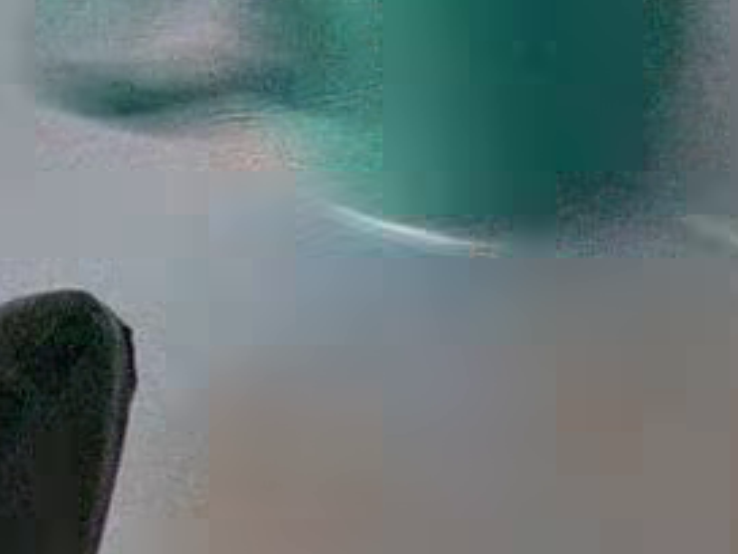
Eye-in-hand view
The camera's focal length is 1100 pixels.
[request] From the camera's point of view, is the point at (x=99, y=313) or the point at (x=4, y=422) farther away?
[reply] The point at (x=99, y=313)
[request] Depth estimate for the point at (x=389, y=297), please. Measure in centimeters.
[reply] 17.5 cm
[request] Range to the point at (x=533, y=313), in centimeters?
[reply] 16.7 cm
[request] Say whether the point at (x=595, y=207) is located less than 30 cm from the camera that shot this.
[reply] Yes
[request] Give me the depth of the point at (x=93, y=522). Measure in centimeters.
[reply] 9.3 cm
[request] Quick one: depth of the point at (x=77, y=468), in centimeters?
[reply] 8.7 cm
